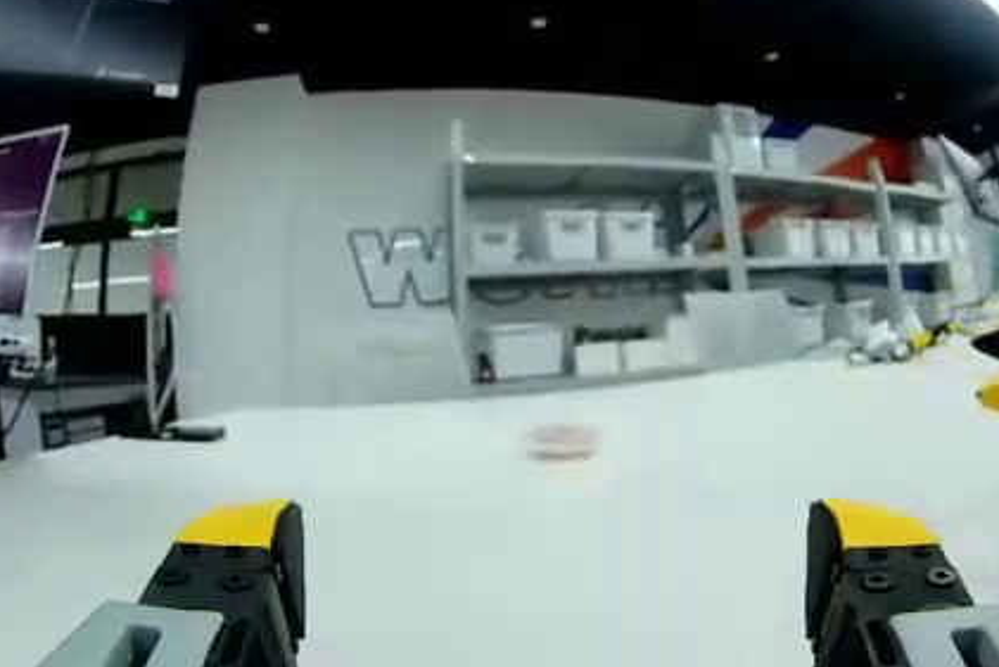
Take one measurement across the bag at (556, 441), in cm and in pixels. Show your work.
Real span ≈ 8.2 cm
Opposite edges: (527, 441), (599, 441)
Span in the image = 599 − 527 = 72 px
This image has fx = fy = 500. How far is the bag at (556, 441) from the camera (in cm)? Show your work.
Depth = focal length × real span ÷ span in the image = 500 × 8.2 ÷ 72 = 56.9 cm
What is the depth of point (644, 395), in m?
1.072
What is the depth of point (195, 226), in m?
2.436
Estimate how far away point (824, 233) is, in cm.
318.0
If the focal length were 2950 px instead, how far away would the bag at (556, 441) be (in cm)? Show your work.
Depth = focal length × real span ÷ span in the image = 2950 × 8.2 ÷ 72 = 336.0 cm
